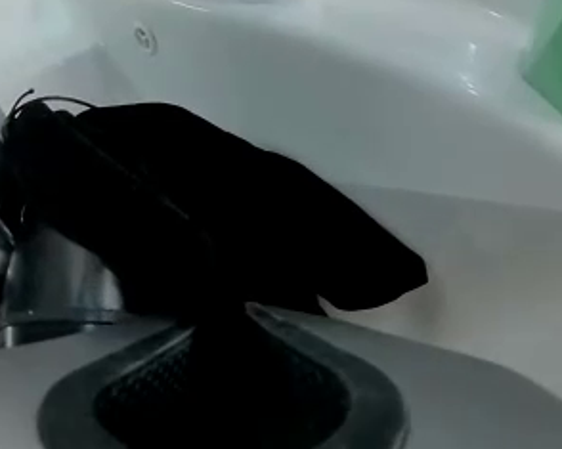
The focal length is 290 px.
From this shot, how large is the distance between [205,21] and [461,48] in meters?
0.124

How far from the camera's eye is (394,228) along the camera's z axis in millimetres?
145

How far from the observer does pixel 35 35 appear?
0.228 metres

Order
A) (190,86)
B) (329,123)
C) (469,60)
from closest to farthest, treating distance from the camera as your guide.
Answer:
(469,60), (329,123), (190,86)

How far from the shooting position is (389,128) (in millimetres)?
112

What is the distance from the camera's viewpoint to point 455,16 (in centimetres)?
10.3

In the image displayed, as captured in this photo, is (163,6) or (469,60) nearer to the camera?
(469,60)

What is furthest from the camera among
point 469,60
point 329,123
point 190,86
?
point 190,86

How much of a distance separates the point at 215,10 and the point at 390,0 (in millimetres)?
88

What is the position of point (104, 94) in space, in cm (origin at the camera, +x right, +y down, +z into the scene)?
(-17.9, -12.8, 23.7)

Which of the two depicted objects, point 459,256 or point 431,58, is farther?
point 459,256

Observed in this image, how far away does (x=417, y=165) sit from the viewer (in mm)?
116

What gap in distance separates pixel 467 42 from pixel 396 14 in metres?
0.033

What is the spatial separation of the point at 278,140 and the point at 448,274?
113mm

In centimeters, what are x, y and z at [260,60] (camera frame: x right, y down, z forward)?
(-0.8, -7.9, 12.4)

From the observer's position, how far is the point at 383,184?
0.134 m

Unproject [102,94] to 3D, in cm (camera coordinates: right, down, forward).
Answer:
(-18.1, -12.7, 23.6)

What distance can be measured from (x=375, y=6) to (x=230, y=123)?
10.8cm

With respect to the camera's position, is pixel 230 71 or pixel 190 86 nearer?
pixel 230 71

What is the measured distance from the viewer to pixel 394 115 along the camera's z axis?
0.348ft

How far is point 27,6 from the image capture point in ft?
0.723

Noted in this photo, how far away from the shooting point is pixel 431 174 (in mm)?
114

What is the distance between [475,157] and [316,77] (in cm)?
7.1
